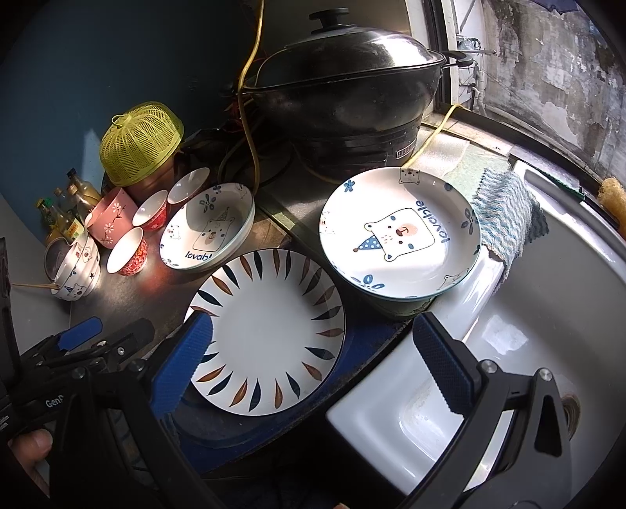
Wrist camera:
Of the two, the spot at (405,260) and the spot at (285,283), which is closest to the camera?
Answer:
the spot at (405,260)
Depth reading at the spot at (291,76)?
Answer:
23.0 cm
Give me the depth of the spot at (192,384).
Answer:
24.1 cm
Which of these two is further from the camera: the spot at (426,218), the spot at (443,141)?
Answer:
the spot at (443,141)
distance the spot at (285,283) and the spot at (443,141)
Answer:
36.4 cm
